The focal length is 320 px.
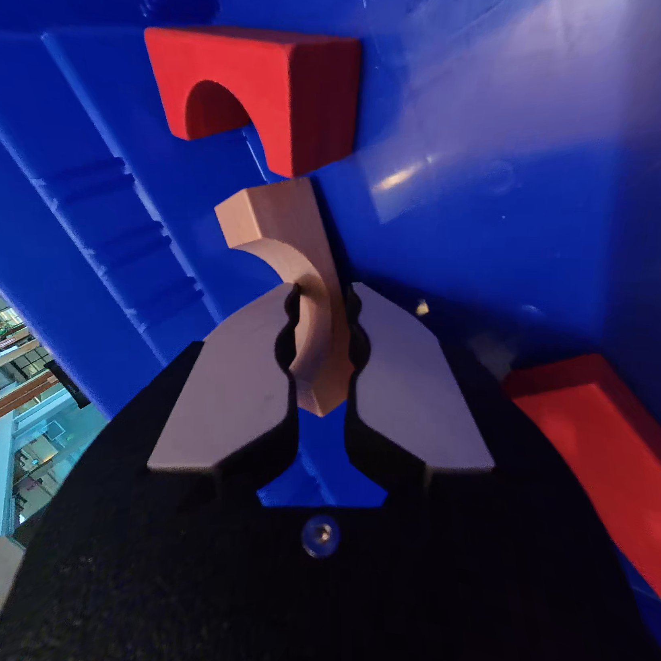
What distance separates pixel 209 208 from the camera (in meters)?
0.125

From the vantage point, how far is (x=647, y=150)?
6.6 centimetres

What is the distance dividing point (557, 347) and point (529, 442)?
0.160ft

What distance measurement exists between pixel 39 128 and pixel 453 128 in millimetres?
121

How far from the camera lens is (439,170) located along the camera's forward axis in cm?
9.4

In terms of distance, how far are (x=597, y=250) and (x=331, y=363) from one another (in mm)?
94

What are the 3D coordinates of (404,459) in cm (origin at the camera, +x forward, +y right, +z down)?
(6.6, 1.5, 2.5)

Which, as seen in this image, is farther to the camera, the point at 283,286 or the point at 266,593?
the point at 283,286

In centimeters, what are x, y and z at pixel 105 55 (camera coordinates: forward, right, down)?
(10.0, -7.3, -9.0)

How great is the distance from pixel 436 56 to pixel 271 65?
0.135 ft

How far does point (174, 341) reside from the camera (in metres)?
0.124

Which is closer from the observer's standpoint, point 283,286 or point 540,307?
point 540,307

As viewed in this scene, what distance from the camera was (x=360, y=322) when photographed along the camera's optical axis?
10.1 cm

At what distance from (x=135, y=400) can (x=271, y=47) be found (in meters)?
0.088

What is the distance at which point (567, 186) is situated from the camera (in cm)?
7.7

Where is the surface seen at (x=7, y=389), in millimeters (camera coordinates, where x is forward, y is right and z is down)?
(4378, -4394, 783)

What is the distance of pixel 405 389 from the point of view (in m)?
0.079

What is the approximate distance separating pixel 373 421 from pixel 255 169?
117mm

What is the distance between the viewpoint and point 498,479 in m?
0.063

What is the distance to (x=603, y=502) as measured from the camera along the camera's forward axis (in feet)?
0.349

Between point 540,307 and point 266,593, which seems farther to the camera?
point 540,307
